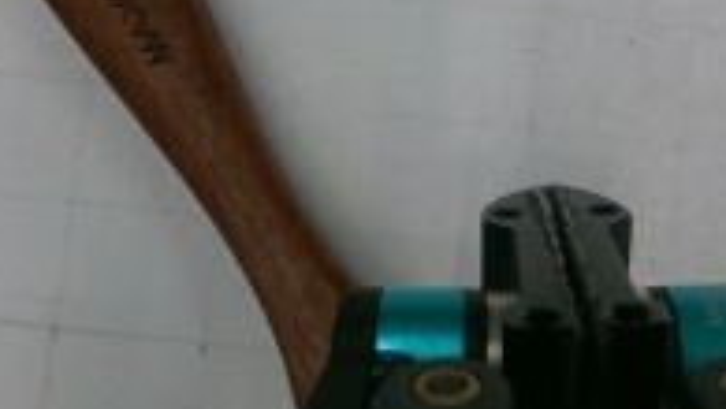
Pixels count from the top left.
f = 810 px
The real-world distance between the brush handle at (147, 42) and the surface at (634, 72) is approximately 74 millimeters.
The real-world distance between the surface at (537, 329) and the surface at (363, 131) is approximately 67 millimeters.
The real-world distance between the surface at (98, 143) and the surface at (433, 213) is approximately 54 millimeters.
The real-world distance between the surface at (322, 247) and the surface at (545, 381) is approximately 54 millimeters.
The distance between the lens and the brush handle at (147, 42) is 121 millimeters.
